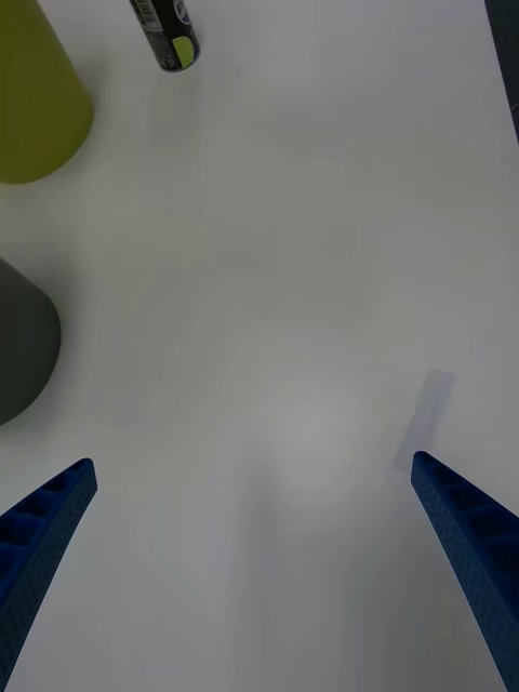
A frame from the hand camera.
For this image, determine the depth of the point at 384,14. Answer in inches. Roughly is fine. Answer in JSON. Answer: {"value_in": 18}
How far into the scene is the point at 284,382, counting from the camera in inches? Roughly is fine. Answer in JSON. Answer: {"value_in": 14}
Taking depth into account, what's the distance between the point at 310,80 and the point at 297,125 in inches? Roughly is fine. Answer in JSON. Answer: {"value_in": 2}
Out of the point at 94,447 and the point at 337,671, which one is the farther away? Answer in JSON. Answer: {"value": "point at 94,447"}
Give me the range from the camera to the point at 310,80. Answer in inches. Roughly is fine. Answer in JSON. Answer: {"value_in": 18}
